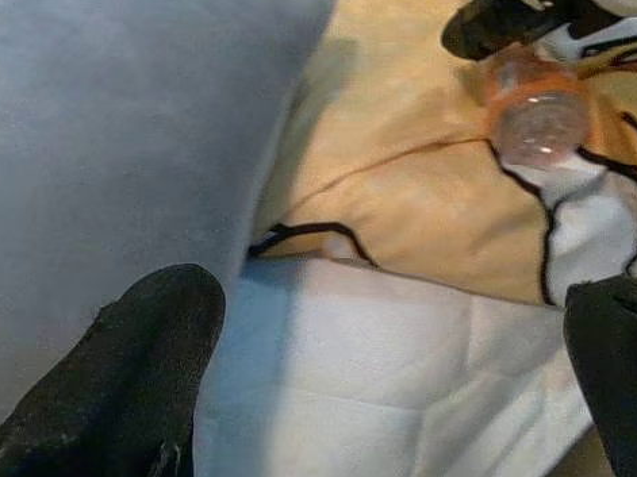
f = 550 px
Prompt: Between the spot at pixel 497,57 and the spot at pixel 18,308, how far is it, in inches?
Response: approx. 11in

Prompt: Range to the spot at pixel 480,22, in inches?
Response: approx. 11in

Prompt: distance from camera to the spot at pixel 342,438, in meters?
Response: approx. 0.29m

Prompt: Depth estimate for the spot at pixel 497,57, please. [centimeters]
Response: approx. 32cm

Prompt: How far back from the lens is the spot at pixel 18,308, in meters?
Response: approx. 0.18m

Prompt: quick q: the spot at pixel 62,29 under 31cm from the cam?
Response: yes

